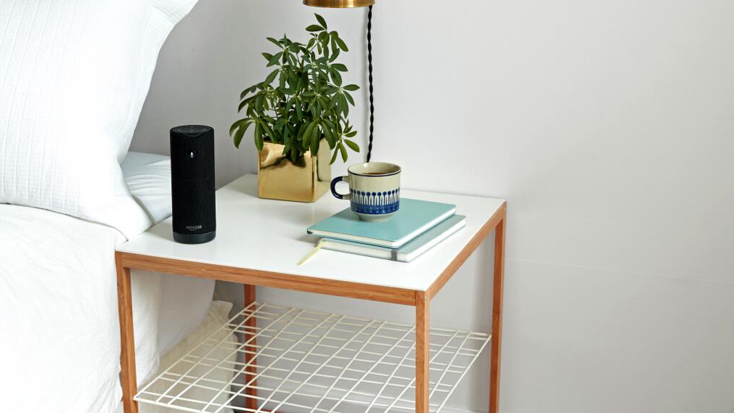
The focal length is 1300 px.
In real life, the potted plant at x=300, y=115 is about 0.30 metres long.
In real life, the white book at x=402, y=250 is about 0.20 metres long.
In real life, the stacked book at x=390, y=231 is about 0.23 metres long.
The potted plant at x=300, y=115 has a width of 0.19 metres.
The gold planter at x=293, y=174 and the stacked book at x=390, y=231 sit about 0.27 metres from each other.
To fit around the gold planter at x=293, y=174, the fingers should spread 0.09 metres.
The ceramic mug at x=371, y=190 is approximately 0.08 metres in width.
